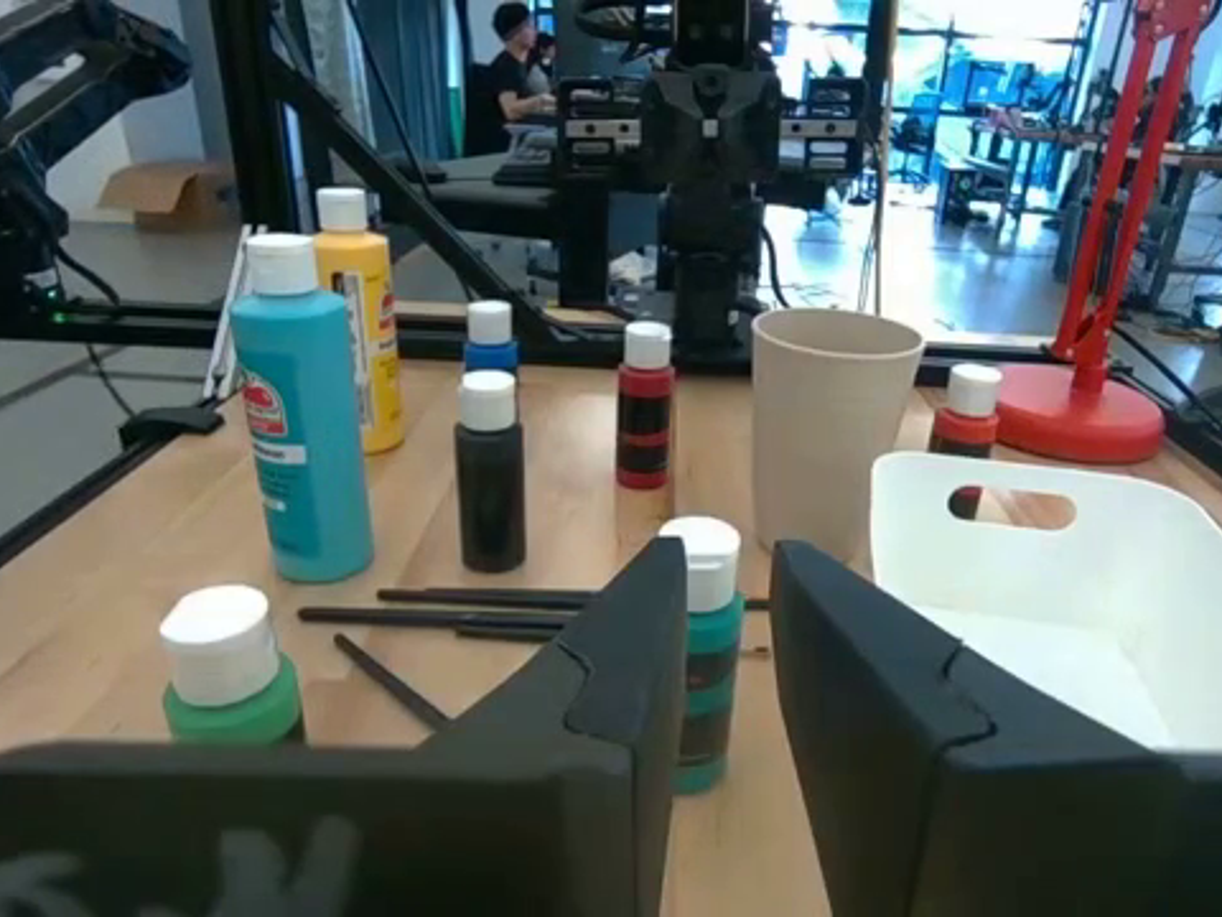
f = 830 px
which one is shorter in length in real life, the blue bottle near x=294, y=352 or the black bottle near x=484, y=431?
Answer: The black bottle
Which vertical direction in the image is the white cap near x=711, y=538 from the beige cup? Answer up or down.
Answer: Down
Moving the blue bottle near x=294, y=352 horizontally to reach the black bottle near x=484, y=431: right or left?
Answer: Right
